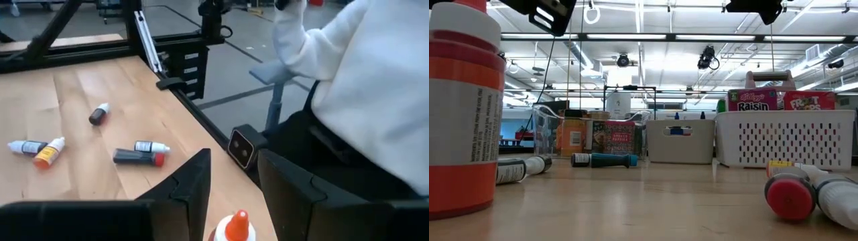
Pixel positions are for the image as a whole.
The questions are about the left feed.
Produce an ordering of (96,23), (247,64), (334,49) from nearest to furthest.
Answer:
1. (334,49)
2. (247,64)
3. (96,23)

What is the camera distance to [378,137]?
1.798ft

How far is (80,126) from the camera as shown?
0.349 meters

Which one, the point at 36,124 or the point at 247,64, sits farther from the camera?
the point at 247,64

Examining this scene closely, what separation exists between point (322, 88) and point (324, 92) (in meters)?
0.018

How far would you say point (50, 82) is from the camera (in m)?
0.439

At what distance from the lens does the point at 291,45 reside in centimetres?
61.4

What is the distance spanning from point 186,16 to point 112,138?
4233 millimetres

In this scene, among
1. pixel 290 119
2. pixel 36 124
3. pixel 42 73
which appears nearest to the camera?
pixel 36 124

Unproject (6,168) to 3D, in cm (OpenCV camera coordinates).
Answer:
(-26.8, 5.9, 27.4)

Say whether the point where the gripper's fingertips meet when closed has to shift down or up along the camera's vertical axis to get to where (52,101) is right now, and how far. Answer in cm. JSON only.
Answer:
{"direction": "up", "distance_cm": 5.7}

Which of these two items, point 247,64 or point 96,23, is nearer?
point 247,64

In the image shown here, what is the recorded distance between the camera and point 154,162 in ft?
0.970

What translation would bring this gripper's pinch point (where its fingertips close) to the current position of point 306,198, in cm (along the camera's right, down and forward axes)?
(1.5, 0.2, -4.9)

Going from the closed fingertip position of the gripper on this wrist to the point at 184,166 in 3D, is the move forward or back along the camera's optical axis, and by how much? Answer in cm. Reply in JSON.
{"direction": "back", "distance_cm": 2.6}

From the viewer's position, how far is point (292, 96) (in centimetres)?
203.2

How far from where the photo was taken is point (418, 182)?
52.9cm

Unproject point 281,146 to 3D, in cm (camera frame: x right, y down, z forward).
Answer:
(20.6, 7.6, 68.8)

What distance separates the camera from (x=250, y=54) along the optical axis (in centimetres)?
301.5

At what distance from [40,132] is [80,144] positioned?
0.071 m

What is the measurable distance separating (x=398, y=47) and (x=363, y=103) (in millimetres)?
145

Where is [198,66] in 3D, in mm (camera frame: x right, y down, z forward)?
(-60, -183, 709)

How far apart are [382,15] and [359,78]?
14.8cm

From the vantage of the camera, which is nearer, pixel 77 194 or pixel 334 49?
pixel 77 194

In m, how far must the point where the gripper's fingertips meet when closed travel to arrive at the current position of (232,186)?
0.195

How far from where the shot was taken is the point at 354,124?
588mm

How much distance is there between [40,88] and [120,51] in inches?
8.13
